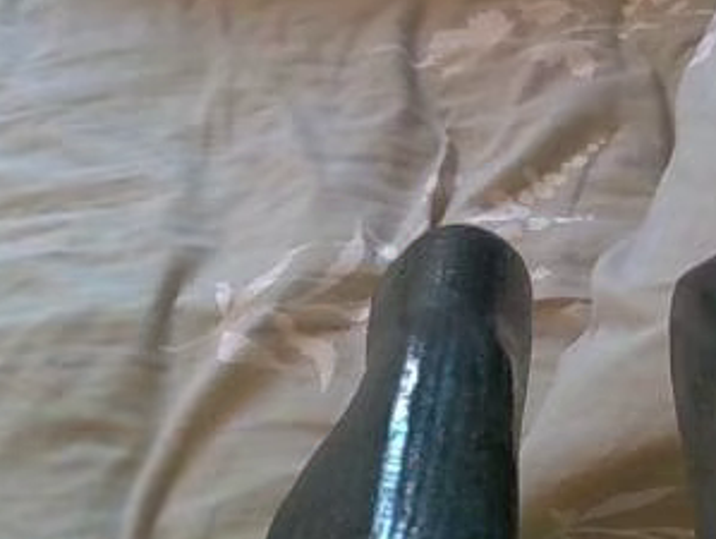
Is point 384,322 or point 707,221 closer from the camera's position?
point 384,322

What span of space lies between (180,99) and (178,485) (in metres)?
0.274

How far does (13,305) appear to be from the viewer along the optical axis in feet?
1.777

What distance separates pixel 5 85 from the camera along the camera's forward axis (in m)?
0.680

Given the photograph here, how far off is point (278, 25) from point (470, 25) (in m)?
0.131

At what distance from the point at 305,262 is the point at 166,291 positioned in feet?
0.239

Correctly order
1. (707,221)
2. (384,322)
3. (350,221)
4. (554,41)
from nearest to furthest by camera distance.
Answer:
(384,322) < (707,221) < (350,221) < (554,41)

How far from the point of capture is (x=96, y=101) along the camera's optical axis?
648 millimetres

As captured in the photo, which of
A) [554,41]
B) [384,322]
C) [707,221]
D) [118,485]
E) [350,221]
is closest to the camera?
[384,322]

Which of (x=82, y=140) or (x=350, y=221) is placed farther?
(x=82, y=140)

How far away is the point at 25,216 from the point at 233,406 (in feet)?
0.654

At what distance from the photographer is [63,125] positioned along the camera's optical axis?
0.640 m

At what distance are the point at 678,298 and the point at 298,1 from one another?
2.013ft

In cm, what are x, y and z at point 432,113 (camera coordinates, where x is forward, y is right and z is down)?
(58.0, 4.4, -9.4)

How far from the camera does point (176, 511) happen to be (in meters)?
0.444

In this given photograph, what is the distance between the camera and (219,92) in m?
0.631

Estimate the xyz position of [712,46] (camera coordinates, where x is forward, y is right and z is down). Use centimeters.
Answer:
(45.4, 17.4, -11.0)

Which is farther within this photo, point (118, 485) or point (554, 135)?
point (554, 135)

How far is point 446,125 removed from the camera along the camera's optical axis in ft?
1.869

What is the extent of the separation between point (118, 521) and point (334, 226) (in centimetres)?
18.0

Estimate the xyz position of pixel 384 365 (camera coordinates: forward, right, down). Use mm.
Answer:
(80, 2, 8)

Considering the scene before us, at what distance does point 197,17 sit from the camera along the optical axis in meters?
0.689

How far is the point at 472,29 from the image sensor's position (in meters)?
0.624
